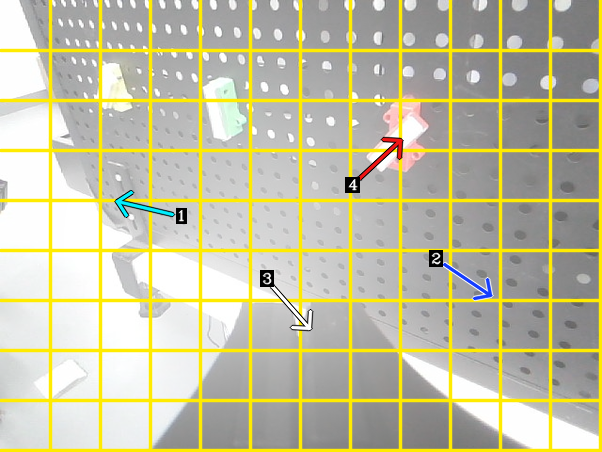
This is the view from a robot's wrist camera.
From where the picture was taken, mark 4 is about 24.0 cm away.
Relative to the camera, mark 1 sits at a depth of 49.6 cm.
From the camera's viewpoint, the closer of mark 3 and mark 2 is mark 3.
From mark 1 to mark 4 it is 35.6 cm.
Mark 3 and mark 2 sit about 20.9 cm from each other.
